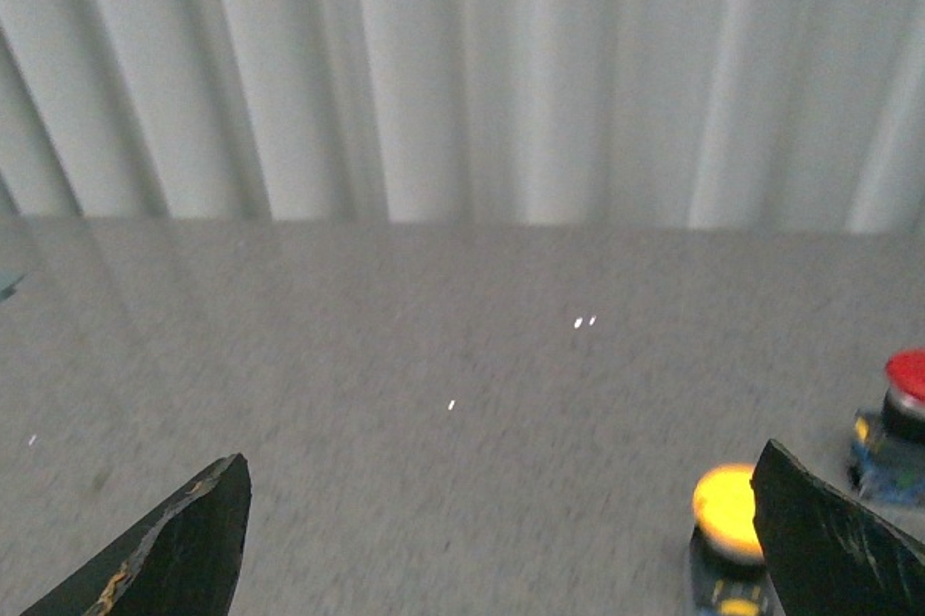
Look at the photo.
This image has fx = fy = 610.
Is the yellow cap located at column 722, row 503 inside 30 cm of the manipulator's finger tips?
Yes.
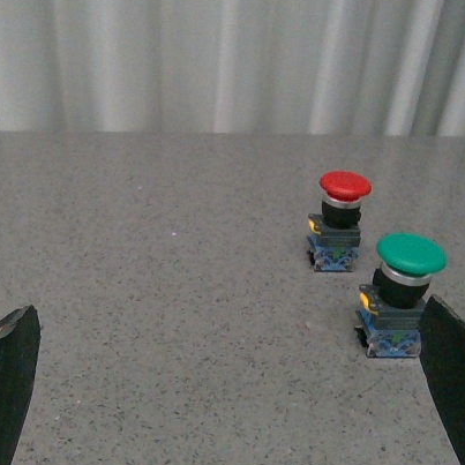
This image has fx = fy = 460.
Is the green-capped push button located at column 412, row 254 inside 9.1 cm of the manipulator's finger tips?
No.
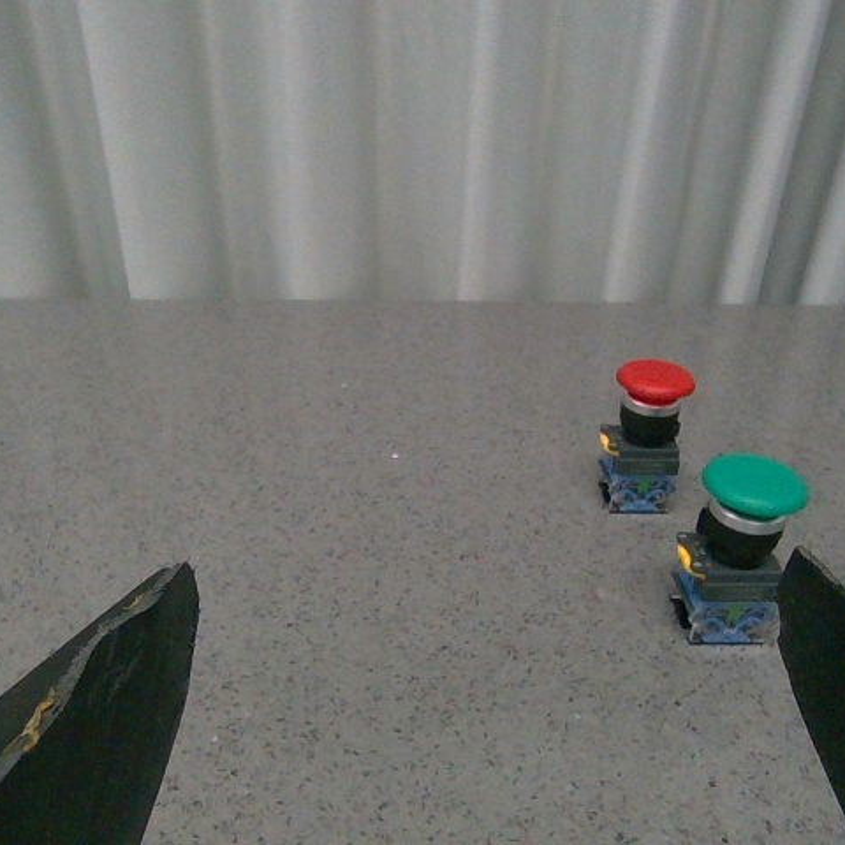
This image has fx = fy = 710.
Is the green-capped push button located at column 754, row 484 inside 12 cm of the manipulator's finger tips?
No.
